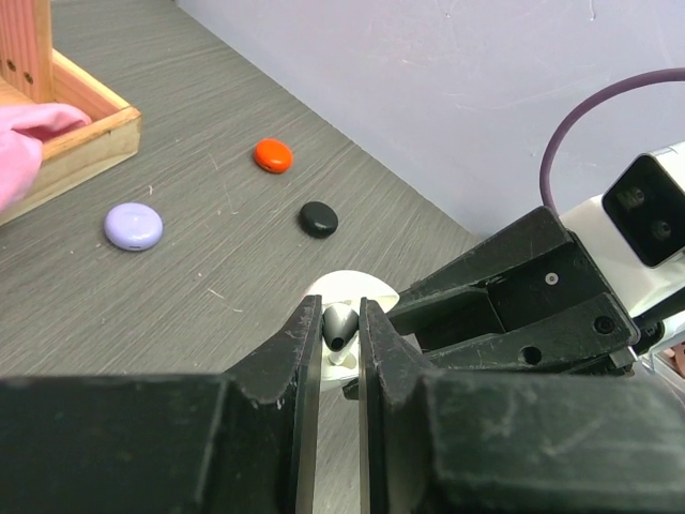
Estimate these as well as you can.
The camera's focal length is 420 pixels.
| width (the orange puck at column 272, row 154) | 4.9 cm |
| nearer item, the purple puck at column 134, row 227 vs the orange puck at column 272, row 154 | the purple puck |
